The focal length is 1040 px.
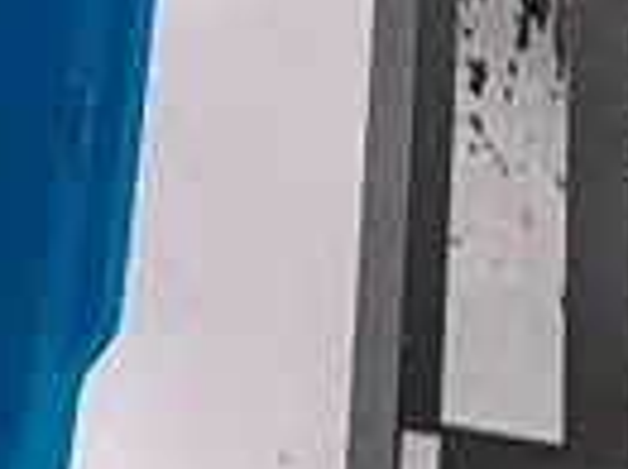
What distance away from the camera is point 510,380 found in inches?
78.51

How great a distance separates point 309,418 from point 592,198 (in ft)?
6.571

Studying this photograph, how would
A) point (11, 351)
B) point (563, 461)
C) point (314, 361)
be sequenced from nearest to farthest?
1. point (11, 351)
2. point (314, 361)
3. point (563, 461)

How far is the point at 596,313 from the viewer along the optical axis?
2.271m

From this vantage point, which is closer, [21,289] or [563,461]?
[21,289]

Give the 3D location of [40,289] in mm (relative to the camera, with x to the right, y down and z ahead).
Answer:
(-57, 12, 211)

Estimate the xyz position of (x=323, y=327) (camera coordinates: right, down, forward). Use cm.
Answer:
(0.1, 3.4, 38.7)

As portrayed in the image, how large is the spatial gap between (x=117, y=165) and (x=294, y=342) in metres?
0.166

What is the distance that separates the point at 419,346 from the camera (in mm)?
1789

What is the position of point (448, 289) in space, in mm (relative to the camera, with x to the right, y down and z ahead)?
(214, 93, 1871)

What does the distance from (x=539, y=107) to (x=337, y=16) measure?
1.815 metres

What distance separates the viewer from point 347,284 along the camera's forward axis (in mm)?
401

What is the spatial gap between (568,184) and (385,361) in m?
0.709

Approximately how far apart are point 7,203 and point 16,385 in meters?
0.041

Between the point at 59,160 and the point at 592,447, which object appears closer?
the point at 59,160

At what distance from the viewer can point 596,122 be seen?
2.355m

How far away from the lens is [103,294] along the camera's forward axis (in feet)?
0.701

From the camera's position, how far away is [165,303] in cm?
32.7

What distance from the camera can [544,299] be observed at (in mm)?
2111

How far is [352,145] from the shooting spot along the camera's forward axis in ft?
1.349

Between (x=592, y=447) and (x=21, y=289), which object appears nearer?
(x=21, y=289)

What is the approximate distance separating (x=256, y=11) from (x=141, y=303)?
0.393 ft

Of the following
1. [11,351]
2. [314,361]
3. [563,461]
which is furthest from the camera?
[563,461]
